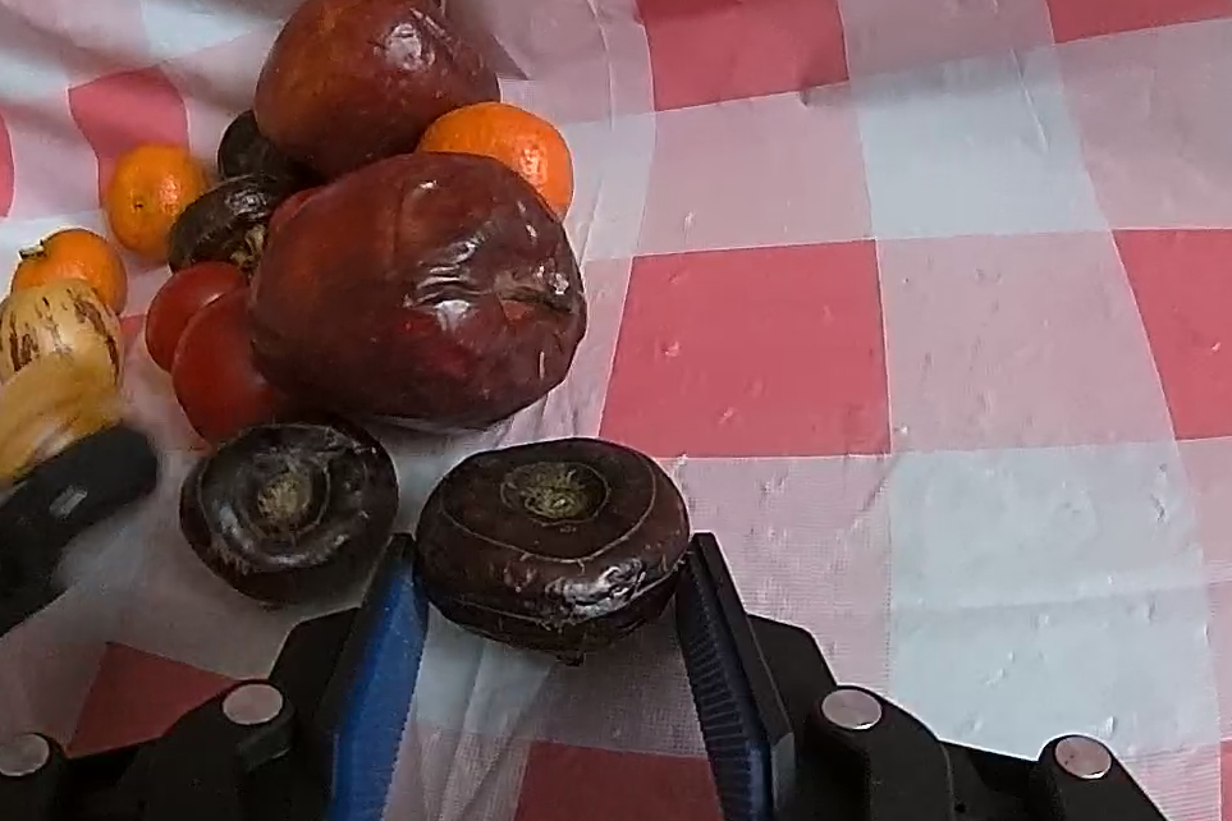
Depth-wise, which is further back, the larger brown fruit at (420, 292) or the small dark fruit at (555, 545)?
the larger brown fruit

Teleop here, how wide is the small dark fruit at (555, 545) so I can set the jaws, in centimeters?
3.8 cm

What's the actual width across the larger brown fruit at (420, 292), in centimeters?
6.5 cm

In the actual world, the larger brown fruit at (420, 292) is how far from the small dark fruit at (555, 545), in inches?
2.0 in

